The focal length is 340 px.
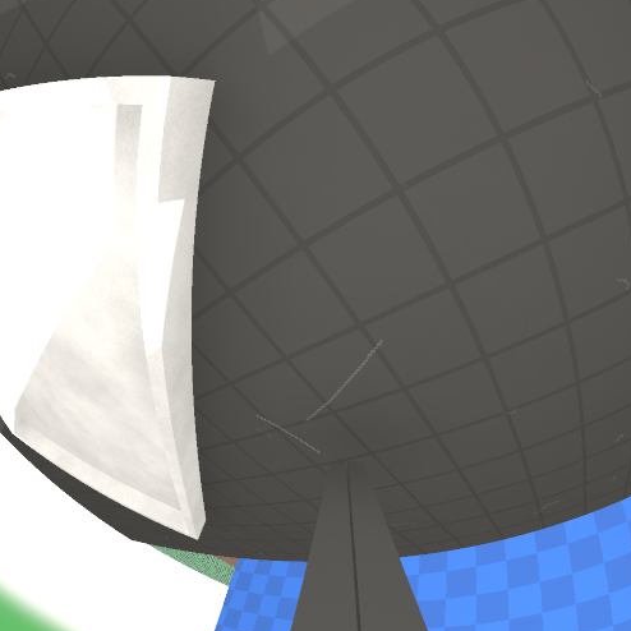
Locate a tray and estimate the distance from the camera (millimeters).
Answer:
(84, 280), 111 millimeters

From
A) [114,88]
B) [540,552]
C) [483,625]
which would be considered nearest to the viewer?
[114,88]

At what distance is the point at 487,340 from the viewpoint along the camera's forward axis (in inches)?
3.69

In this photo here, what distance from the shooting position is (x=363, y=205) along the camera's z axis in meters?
0.081

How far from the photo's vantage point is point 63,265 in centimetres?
11.0

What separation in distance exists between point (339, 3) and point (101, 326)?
0.139 m

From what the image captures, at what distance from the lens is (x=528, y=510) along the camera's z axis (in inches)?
5.68

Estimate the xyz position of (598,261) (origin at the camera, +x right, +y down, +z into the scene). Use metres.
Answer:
(0.080, -0.016, 0.072)

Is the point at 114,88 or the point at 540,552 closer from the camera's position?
the point at 114,88

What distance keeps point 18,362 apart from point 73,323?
105 mm

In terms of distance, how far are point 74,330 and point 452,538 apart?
0.248 metres

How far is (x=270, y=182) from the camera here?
0.270 feet

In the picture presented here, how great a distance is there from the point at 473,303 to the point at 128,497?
28.4 cm

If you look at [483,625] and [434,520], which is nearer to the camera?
[434,520]

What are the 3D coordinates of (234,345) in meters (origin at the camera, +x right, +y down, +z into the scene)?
(-0.028, 0.010, 0.116)

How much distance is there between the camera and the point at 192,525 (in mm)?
195

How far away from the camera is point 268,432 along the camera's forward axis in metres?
0.140

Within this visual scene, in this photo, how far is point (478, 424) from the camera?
114 millimetres
